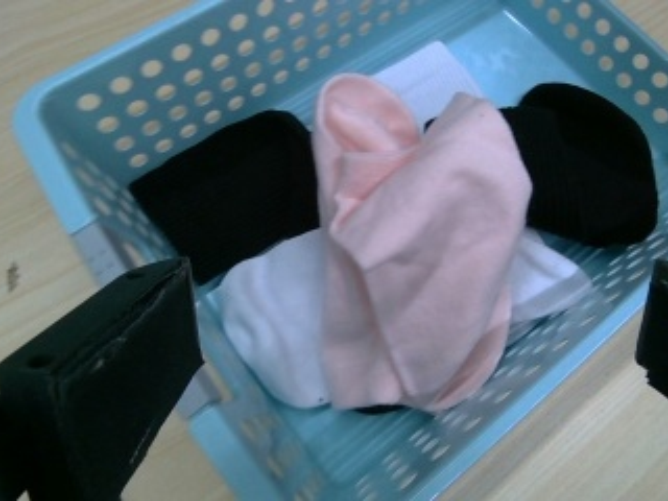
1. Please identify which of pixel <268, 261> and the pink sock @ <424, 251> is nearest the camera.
The pink sock @ <424, 251>.
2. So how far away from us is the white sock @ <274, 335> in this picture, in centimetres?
Roughly 22.8 centimetres.
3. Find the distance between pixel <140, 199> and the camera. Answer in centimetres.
Roughly 25.2 centimetres.
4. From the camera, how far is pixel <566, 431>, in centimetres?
Roughly 22.1 centimetres.
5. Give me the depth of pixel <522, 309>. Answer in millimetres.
Roughly 207 millimetres.
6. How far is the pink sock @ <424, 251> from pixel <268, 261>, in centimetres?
Roughly 9.6 centimetres.
